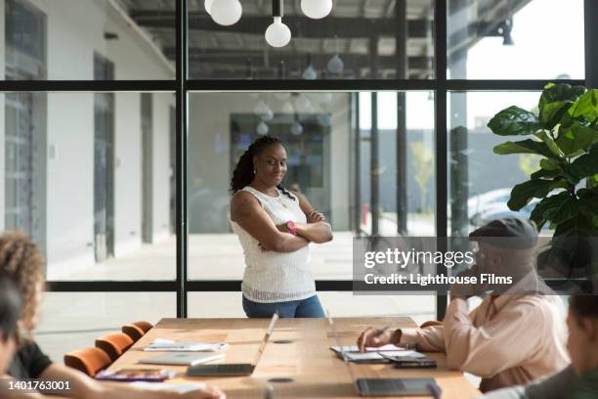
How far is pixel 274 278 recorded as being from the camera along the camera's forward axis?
13.5 feet

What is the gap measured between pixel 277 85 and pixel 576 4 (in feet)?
7.33

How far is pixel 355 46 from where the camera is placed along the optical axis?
5871 millimetres

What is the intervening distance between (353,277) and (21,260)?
12.2 ft

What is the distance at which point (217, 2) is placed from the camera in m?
4.59

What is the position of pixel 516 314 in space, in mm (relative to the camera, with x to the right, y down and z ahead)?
(756, 399, 2752)

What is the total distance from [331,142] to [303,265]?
7.54ft

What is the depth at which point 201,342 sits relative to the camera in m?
3.57

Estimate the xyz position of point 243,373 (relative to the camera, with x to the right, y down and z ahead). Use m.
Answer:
(-0.20, 0.63, 2.86)

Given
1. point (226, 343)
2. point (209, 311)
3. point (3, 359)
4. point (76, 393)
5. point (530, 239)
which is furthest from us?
point (209, 311)

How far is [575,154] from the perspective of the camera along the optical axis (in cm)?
472

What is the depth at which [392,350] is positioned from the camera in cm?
327

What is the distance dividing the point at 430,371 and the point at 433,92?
121 inches

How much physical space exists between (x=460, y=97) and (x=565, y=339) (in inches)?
123

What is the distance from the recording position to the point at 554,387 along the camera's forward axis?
2359 millimetres

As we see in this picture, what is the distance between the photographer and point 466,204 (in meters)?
5.73

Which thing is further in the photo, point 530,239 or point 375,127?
point 375,127

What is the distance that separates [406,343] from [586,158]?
75.1 inches

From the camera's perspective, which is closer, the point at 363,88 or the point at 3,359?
the point at 3,359

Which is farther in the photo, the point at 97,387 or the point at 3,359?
the point at 97,387

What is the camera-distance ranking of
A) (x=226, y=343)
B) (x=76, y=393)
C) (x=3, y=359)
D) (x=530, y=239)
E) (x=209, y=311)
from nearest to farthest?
(x=3, y=359)
(x=76, y=393)
(x=530, y=239)
(x=226, y=343)
(x=209, y=311)

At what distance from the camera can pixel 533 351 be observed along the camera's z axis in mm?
2736

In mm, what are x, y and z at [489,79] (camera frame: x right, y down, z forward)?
(1344, -847, 5598)
